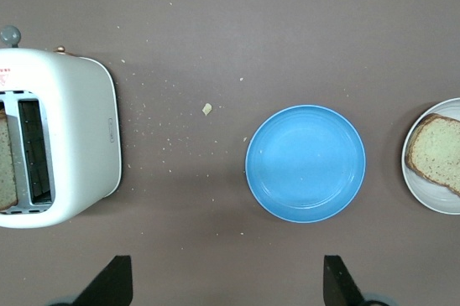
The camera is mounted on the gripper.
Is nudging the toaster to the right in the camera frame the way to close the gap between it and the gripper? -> yes
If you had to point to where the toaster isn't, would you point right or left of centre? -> right
